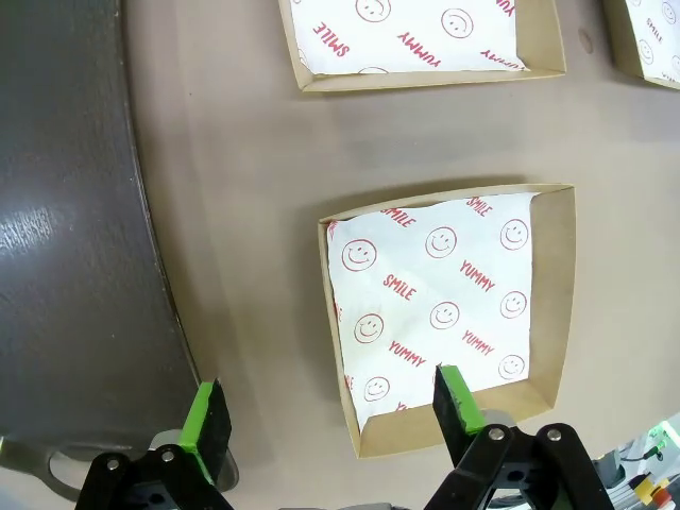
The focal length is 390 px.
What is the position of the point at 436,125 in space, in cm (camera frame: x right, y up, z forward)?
(5.0, 6.8, 18.4)

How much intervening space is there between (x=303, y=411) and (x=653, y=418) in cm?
35.2

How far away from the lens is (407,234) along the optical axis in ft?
0.653

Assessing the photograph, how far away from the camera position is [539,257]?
0.204 metres

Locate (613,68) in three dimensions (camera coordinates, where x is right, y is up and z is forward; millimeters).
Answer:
(174, 121, 177)

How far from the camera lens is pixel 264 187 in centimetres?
18.8

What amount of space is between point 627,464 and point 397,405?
1.912 ft

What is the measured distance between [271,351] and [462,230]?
12.7 cm

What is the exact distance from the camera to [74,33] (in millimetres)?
149

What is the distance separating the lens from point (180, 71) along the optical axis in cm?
16.7

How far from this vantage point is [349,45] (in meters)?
0.168

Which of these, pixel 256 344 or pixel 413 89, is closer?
pixel 413 89

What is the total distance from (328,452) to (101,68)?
27.2 cm

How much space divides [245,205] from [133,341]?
0.108m

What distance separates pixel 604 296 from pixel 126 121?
0.312m

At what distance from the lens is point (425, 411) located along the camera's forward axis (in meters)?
0.227

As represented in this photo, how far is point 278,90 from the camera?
0.175 meters

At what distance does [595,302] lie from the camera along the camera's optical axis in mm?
221

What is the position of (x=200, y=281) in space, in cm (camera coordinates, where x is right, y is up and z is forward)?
(-7.5, -1.1, 19.9)

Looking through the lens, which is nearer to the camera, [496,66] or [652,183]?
[496,66]
